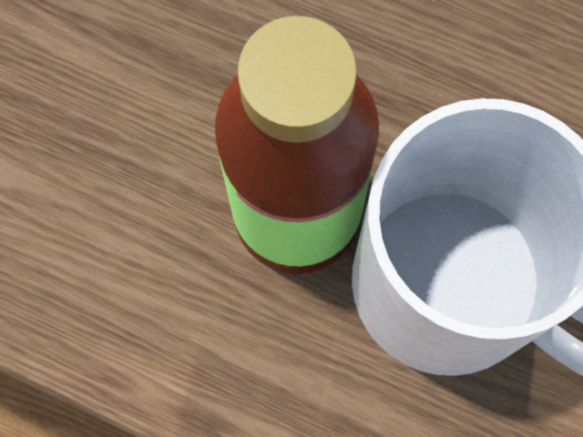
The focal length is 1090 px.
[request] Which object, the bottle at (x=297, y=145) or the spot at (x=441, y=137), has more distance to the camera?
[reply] the spot at (x=441, y=137)
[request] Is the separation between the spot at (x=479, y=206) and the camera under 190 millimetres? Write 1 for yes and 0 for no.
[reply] 0
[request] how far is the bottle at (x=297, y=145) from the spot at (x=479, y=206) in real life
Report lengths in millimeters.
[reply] 141 millimetres
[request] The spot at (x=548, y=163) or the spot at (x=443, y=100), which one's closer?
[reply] the spot at (x=548, y=163)
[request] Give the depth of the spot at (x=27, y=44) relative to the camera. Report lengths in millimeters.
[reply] 434 millimetres
